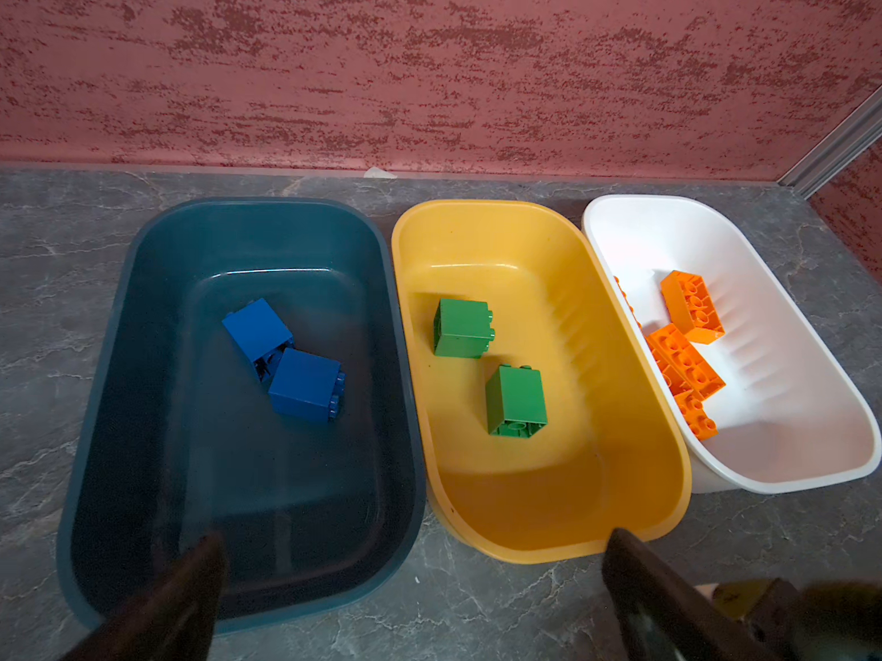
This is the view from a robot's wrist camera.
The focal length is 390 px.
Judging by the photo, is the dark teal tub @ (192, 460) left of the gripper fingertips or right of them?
left

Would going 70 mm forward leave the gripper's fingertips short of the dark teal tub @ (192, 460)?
Yes.

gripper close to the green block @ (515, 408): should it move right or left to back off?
left

